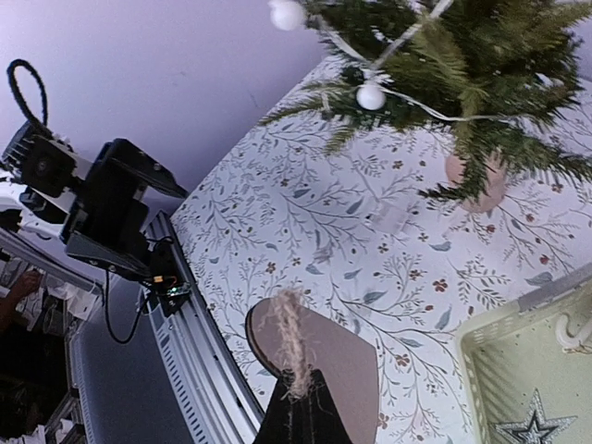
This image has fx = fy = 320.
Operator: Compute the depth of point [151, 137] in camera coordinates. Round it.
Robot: Depth: 0.67 meters.
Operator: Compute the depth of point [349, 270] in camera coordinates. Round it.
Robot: Depth: 0.41 meters.
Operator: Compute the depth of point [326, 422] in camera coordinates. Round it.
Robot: Depth: 0.06 meters.
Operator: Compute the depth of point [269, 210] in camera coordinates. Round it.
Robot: Depth: 0.55 meters.
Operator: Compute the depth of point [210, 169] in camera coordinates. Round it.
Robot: Depth: 0.79 meters.
